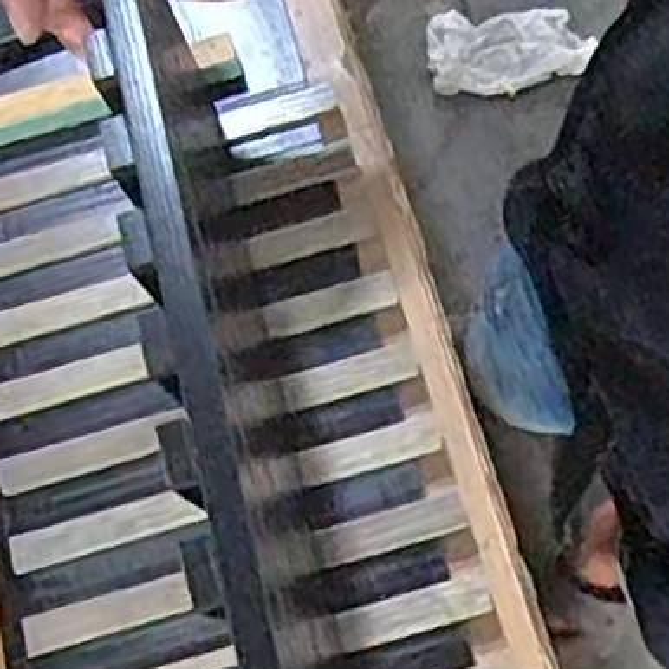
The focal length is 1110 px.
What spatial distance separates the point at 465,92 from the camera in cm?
167.0

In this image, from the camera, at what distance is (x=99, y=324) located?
1.821 feet

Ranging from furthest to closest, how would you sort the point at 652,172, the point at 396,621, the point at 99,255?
the point at 99,255 → the point at 396,621 → the point at 652,172

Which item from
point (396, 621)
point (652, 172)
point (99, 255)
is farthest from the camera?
point (99, 255)

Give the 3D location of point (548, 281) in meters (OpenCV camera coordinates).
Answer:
(0.101, -0.026, 0.527)

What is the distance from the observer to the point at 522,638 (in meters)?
0.505

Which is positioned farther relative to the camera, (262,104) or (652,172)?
(262,104)

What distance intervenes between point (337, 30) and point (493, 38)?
115.0 cm

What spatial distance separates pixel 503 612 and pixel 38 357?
0.821 ft

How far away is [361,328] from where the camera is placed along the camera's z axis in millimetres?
548

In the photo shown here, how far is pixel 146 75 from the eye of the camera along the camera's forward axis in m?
0.405

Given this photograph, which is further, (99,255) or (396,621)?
(99,255)

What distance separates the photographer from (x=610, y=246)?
1.430ft

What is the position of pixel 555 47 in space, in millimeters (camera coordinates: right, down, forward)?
(344, -446, 1695)

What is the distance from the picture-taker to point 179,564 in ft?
1.704

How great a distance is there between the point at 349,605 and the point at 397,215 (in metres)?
0.198

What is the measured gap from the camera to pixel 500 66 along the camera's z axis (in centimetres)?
168.1

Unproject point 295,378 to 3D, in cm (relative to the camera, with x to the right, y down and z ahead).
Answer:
(-1.9, 2.1, 54.0)

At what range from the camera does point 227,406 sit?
0.536 meters

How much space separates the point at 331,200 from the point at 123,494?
17.9 centimetres

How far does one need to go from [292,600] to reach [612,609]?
911 millimetres

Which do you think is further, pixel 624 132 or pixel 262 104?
pixel 262 104

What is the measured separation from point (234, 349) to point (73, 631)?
0.479ft
